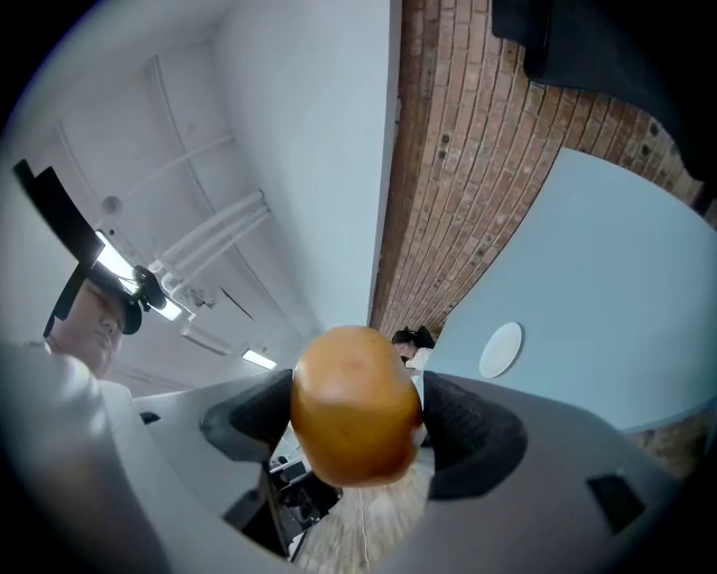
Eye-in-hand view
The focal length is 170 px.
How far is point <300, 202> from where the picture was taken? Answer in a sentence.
From the look of it, point <300, 202> is 123.6 cm from the camera.

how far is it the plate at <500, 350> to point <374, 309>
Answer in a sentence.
The distance from the plate at <500, 350> to point <374, 309> is 169.3 cm.

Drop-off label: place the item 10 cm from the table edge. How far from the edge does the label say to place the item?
The label says to place it 10 cm from the table edge.

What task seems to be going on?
Picking up and moving a round orange item

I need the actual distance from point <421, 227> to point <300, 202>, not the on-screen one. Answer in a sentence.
The 3D distance between point <421, 227> and point <300, 202> comes to 94.6 cm.

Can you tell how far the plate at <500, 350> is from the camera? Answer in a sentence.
The depth of the plate at <500, 350> is 33.7 cm.

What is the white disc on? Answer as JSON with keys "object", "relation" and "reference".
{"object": "white disc", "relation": "on", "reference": "pale table"}

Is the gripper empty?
No, it isn't.

